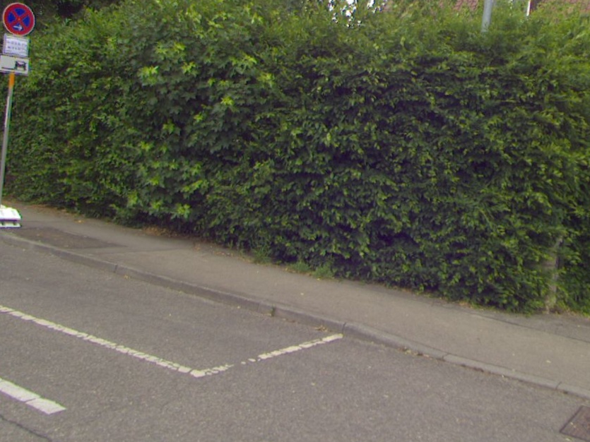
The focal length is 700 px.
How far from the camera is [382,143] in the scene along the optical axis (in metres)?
8.44

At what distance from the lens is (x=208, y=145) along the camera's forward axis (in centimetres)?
994

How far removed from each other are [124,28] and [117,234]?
396cm

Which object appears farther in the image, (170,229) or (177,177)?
(170,229)

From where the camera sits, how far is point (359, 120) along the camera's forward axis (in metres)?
8.54

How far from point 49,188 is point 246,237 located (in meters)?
4.34

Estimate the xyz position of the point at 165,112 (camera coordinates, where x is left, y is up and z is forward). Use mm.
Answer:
(1799, 1489, 10068)

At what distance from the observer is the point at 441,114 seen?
8.05 m

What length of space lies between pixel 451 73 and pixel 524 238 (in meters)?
2.04

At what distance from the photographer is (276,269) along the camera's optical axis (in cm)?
912

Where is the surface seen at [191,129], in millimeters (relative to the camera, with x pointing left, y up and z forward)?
(1431, 1244, 9983)

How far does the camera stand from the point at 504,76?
306 inches

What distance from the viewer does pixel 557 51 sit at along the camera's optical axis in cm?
782

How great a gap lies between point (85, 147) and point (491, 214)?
23.0 feet

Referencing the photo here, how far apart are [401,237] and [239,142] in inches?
101

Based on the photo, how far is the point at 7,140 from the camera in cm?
1324

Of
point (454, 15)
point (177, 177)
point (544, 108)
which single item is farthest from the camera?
point (177, 177)

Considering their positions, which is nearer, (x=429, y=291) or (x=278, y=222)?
(x=429, y=291)

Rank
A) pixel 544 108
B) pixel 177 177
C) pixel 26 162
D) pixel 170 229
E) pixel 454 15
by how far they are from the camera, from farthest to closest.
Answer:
pixel 26 162 → pixel 170 229 → pixel 177 177 → pixel 454 15 → pixel 544 108

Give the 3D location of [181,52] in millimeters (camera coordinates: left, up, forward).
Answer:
(1496, 2182, 9473)

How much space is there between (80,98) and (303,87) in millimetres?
4440

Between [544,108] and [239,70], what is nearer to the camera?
[544,108]

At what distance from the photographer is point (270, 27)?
30.5 ft
